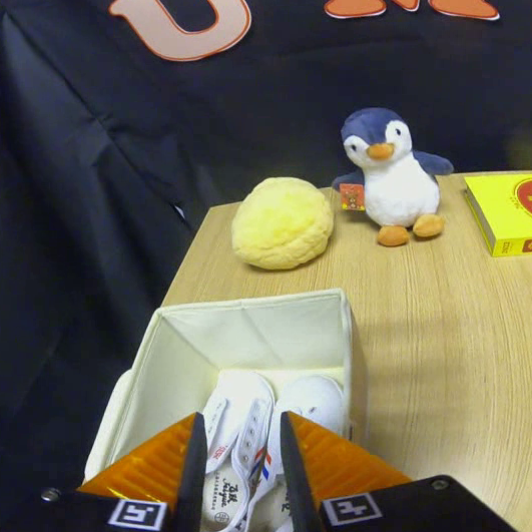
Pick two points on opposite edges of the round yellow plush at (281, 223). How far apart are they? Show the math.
True size: about 14.7 cm
Opposite edges: (232, 223), (332, 223)
Apparent size = 332 - 232 = 100 px
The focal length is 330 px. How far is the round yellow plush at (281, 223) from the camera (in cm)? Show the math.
Depth = focal length * true size / apparent size = 330 * 14.7 / 100 = 48.5 cm
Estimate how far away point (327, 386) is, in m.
0.31
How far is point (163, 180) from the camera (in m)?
0.88
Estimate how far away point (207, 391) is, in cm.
35.6
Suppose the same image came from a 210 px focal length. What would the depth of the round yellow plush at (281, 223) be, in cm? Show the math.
Depth = focal length * true size / apparent size = 210 * 14.7 / 100 = 30.9 cm
